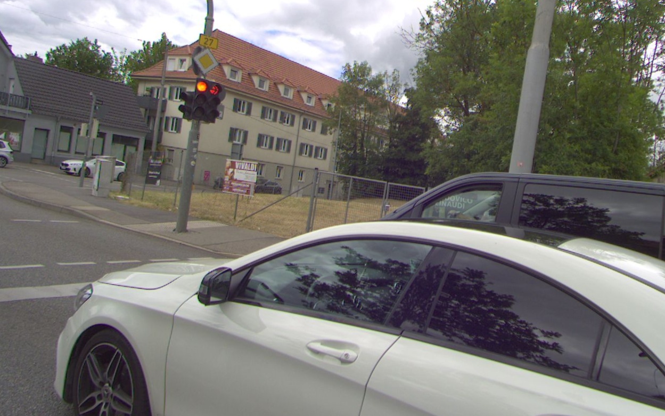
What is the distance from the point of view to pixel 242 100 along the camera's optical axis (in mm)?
53801

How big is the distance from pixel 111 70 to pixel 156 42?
32.9ft

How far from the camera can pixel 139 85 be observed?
181ft

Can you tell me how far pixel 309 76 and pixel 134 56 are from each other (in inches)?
774

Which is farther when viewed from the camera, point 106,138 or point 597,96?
point 106,138

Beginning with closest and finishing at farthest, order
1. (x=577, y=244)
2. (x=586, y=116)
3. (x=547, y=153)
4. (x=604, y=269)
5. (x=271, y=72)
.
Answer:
(x=604, y=269)
(x=577, y=244)
(x=547, y=153)
(x=586, y=116)
(x=271, y=72)

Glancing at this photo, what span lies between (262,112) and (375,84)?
1723 centimetres

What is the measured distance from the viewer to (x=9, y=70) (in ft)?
136

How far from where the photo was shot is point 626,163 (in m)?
11.9

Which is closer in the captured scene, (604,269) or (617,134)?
(604,269)

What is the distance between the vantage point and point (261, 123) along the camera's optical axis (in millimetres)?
56201

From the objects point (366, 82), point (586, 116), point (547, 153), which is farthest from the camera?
point (366, 82)

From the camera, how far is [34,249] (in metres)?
8.27

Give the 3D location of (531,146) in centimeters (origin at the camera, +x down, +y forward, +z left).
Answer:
(-107, 910, -359)

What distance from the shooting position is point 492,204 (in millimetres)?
6060

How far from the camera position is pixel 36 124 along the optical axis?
130 feet

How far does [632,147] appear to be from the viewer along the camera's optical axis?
11621 mm

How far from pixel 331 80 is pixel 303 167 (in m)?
15.2

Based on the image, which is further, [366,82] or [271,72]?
[271,72]

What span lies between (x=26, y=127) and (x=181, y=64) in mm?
17104

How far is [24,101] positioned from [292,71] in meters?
31.2

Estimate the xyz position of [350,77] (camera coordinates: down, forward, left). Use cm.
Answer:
(-1044, 4339, -154)

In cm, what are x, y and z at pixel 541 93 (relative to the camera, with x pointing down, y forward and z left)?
(-199, 907, -378)
